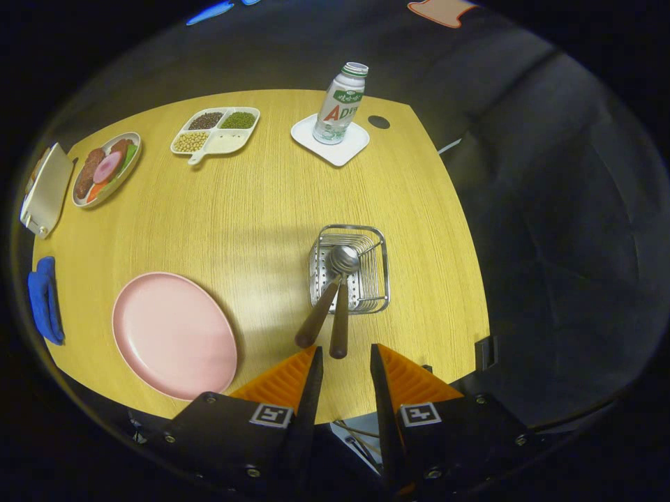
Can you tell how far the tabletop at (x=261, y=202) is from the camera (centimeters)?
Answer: 33.4
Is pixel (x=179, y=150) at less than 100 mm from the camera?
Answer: no
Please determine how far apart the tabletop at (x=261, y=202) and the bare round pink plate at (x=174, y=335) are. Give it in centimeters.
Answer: 25.7
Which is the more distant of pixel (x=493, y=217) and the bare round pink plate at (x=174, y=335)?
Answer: pixel (x=493, y=217)
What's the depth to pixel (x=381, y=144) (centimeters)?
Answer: 44.4
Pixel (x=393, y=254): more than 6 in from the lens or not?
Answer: yes
